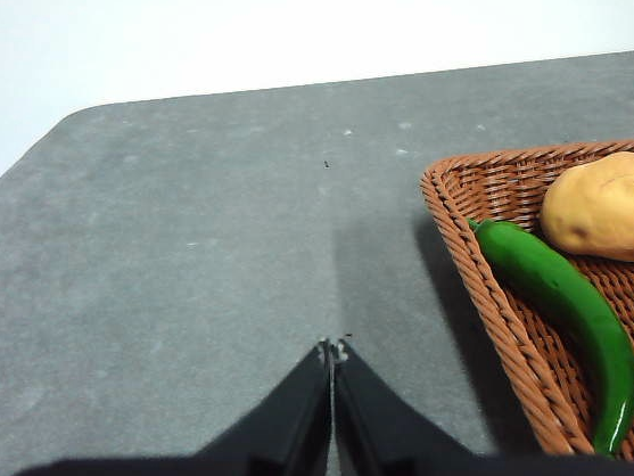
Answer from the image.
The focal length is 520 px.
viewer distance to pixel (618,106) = 565mm
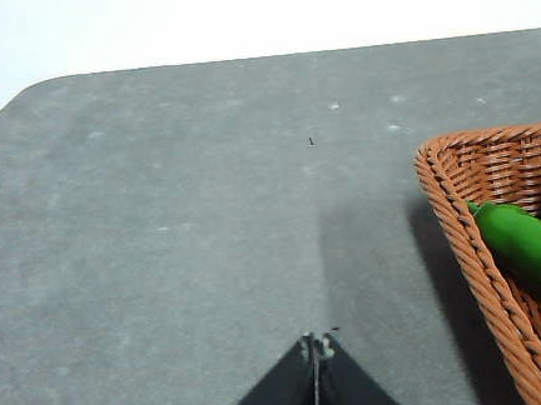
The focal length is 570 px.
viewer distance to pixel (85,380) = 291mm
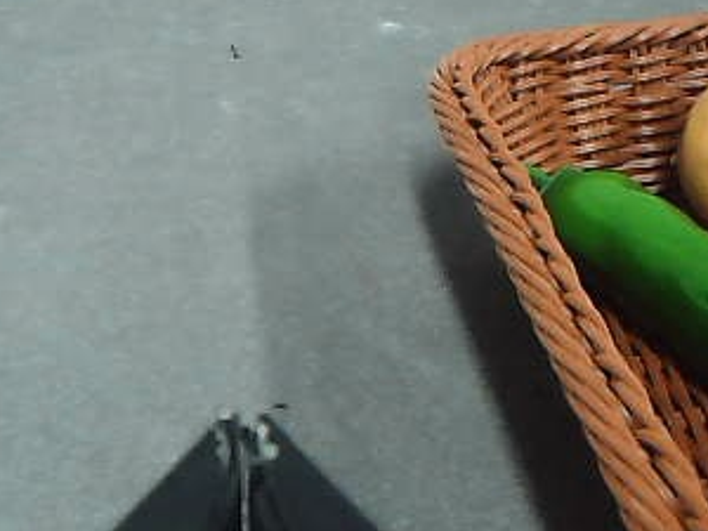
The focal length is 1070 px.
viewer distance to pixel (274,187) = 401mm
